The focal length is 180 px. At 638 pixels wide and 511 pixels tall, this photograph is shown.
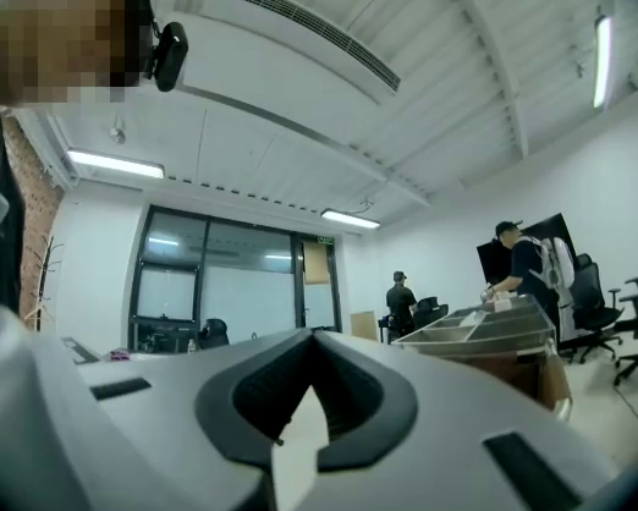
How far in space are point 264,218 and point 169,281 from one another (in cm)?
182.6

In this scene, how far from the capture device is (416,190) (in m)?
2.780

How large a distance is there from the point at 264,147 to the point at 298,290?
2.442 m

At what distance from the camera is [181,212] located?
2.535m

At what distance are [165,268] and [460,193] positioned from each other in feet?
16.001

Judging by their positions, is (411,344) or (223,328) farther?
(223,328)

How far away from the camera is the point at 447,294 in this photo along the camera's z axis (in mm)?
2700

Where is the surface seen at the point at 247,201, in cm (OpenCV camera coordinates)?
(-115.3, -86.4, 275.0)

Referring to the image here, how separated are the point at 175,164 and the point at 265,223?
175.0 centimetres

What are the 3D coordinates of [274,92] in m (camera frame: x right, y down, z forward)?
(-0.322, -1.187, 1.023)

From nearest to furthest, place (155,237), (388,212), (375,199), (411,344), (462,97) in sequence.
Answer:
(411,344) → (462,97) → (155,237) → (375,199) → (388,212)

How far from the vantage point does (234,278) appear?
282.2cm

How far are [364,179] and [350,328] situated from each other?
263.6cm

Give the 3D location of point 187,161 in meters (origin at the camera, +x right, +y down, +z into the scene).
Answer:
(-1.685, -1.164, 1.853)

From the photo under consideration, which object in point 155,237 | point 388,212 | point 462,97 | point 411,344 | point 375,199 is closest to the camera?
point 411,344

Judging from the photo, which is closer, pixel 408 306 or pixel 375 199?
pixel 408 306

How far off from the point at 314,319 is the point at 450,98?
12.455 ft

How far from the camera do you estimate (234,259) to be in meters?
2.892

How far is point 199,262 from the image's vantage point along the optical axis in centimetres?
256.5

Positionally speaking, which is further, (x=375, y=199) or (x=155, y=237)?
(x=375, y=199)

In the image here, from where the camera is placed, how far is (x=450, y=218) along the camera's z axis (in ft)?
9.054

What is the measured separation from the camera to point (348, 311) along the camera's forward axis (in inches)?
135.96

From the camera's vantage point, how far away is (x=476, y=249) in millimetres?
2401
